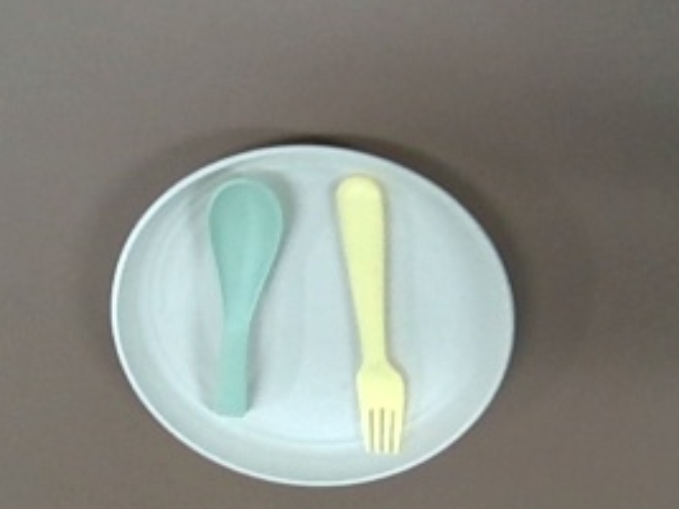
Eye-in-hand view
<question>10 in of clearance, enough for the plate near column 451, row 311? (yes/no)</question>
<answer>Yes.</answer>
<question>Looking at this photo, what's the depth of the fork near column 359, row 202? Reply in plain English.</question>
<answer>Roughly 18.5 in.</answer>
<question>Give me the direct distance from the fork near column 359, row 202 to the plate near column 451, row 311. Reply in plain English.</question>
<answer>About 3.1 in.</answer>
